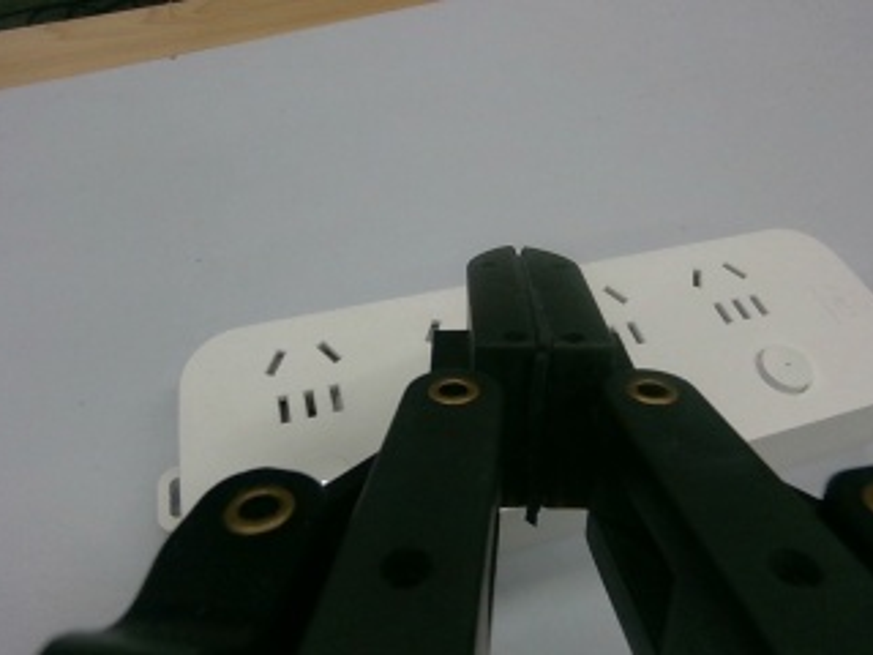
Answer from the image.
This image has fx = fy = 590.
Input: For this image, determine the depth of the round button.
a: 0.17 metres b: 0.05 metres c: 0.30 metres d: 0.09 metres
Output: a
